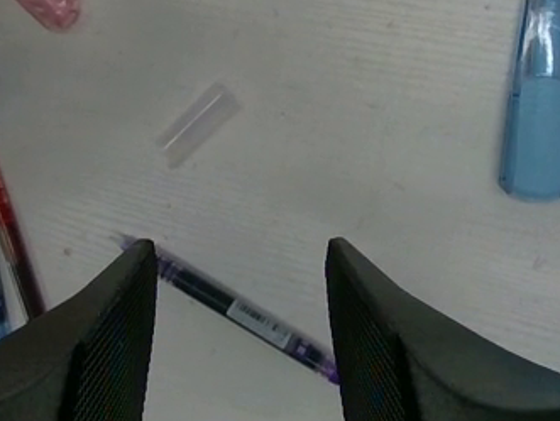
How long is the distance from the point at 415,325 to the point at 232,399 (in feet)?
0.757

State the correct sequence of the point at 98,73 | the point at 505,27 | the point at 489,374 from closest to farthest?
the point at 489,374, the point at 505,27, the point at 98,73

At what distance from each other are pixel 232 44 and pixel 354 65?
55 mm

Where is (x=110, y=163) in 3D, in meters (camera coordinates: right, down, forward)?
(-0.079, -0.022, 0.308)

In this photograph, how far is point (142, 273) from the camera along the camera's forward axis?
12.8cm

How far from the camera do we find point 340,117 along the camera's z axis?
0.289 metres

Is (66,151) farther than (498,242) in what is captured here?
Yes

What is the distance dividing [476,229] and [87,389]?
231 mm

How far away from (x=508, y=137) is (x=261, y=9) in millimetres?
118

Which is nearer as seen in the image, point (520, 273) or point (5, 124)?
point (520, 273)

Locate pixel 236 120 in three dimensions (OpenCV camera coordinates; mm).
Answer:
(-20, -40, 296)

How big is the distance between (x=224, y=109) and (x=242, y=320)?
95mm

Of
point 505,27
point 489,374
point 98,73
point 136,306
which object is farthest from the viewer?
point 98,73

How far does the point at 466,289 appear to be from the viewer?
0.291 metres

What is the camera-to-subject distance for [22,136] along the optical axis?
0.313 m

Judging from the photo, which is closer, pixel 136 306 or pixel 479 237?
pixel 136 306

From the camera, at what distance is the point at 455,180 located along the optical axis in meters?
0.285

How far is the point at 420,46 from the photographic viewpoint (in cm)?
28.0

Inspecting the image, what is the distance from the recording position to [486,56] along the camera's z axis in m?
0.277

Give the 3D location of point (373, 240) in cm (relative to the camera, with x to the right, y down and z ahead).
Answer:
(4.0, 1.3, 29.5)

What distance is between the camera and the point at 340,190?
294 mm

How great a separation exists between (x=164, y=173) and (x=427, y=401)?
24.6cm

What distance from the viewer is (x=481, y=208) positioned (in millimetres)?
285
